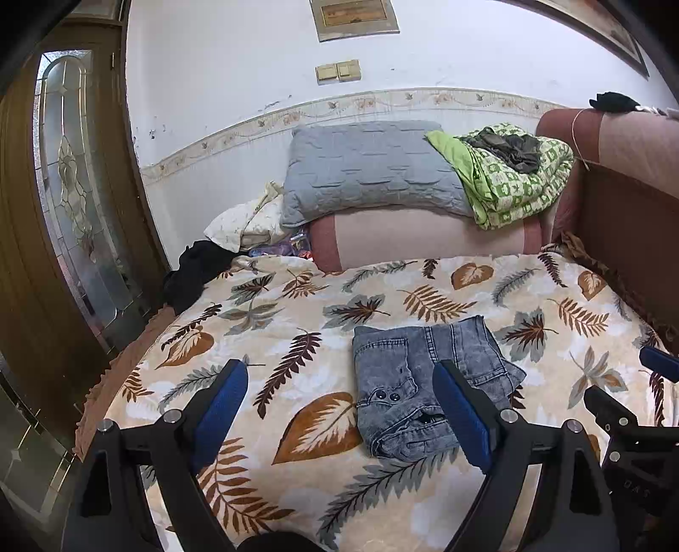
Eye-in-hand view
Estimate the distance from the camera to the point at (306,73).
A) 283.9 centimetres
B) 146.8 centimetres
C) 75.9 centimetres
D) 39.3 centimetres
C
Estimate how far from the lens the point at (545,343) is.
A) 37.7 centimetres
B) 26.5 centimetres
A
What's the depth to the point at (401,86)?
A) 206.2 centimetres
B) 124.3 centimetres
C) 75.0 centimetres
C
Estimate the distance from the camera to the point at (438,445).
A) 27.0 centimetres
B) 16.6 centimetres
A
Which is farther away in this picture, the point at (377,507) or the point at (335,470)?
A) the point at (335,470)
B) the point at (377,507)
A
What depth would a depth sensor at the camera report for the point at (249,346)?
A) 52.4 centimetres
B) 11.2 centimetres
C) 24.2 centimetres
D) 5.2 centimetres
A
